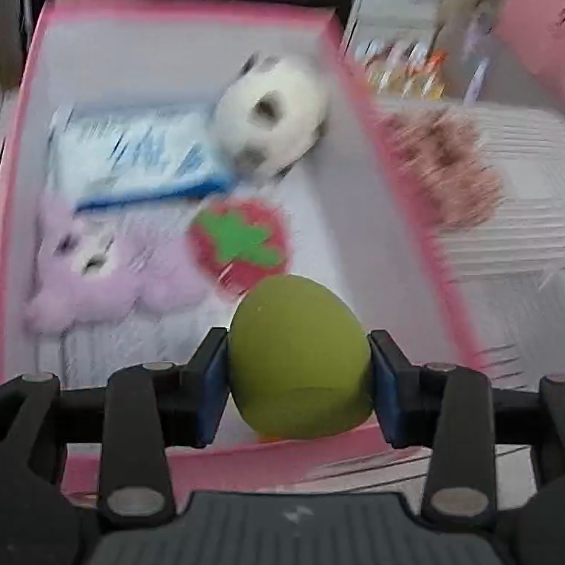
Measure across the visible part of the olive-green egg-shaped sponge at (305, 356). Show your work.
True size ≈ 3.6 cm
Edge pixels: (228, 358), (370, 355)
Apparent size = √((370 - 228)² + (358 - 355)²) = 142 px
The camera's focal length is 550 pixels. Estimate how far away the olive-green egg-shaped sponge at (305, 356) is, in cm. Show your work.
Depth = focal length × true size / apparent size = 550 × 3.6 / 142 = 13.9 cm
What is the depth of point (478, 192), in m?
0.41
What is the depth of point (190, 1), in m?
0.86
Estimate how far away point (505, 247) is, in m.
0.43
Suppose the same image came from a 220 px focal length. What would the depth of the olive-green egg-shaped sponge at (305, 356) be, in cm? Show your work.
Depth = focal length × true size / apparent size = 220 × 3.6 / 142 = 5.6 cm
